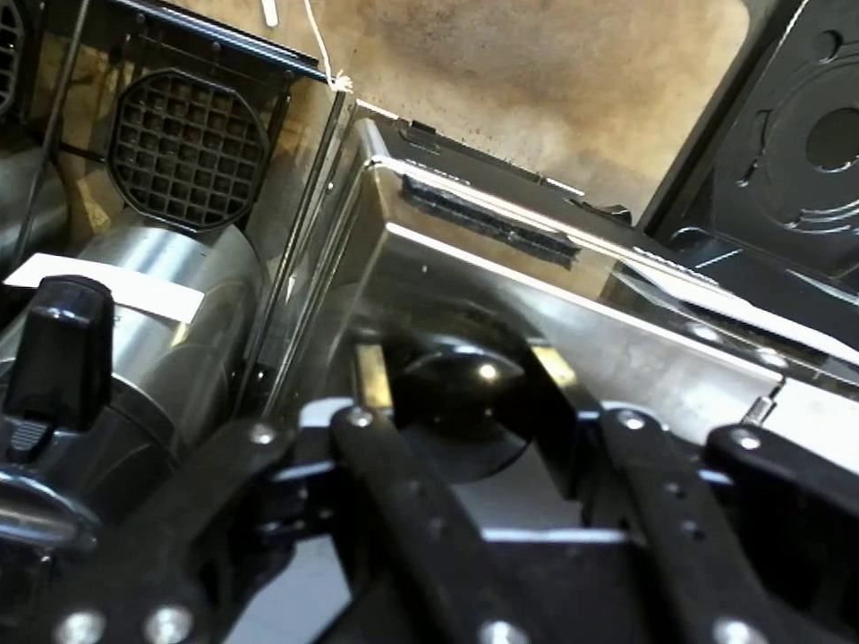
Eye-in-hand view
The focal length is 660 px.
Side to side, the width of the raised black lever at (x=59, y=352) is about 38 mm.
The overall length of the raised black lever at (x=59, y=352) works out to 67 mm.
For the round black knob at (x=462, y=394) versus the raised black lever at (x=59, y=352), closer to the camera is the round black knob.
